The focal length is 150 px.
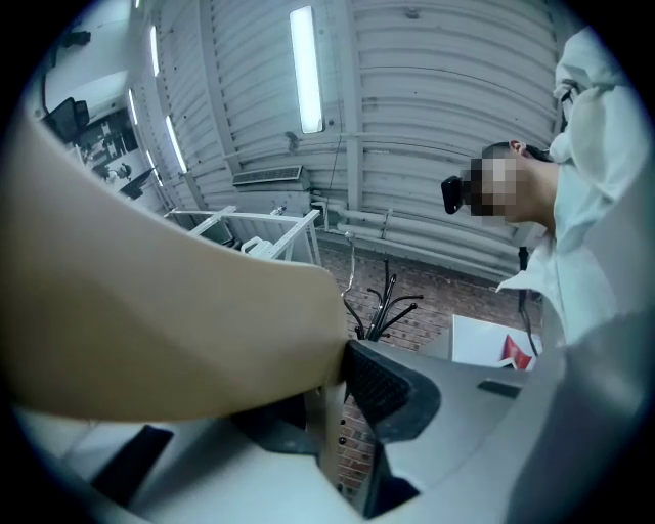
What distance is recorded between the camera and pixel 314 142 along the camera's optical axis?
153.0 centimetres

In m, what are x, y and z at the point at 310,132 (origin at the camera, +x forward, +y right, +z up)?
(1.116, -0.173, 1.153)

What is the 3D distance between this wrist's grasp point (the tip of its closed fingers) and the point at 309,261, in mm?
1139

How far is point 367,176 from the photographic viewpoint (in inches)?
62.36

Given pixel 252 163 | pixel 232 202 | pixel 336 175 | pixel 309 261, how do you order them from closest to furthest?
pixel 309 261 < pixel 336 175 < pixel 252 163 < pixel 232 202

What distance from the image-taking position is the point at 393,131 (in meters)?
1.16

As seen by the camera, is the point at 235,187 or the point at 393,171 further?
the point at 235,187

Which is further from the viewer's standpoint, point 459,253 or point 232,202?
point 232,202

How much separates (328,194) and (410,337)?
6.053 feet

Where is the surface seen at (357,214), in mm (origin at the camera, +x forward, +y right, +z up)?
(1494, 276, 488)

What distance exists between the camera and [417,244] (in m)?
1.40

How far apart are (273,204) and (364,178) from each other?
4.027ft

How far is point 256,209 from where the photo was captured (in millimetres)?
2171

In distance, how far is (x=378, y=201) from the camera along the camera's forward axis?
68.09 inches

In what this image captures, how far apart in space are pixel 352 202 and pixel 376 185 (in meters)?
0.34

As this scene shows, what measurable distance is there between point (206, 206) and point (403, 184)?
4.65 metres

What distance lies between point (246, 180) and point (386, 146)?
1.88m

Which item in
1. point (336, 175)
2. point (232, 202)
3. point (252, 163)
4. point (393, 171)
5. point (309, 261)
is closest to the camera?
point (309, 261)

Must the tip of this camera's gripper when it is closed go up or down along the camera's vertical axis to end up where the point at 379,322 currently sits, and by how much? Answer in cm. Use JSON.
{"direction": "down", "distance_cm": 20.5}

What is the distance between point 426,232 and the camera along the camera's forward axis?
4.560ft

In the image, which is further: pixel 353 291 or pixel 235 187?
pixel 235 187

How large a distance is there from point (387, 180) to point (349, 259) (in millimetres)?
977

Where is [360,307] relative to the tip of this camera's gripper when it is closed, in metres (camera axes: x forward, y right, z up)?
(1.139, 0.247, -0.320)

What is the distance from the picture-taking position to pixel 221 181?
2531mm

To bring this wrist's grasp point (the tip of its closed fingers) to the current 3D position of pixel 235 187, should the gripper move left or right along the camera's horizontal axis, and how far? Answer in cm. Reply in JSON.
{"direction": "left", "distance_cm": 153.6}

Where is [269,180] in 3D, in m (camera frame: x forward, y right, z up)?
(1.739, -0.763, 1.042)

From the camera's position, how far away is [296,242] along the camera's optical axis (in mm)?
1148
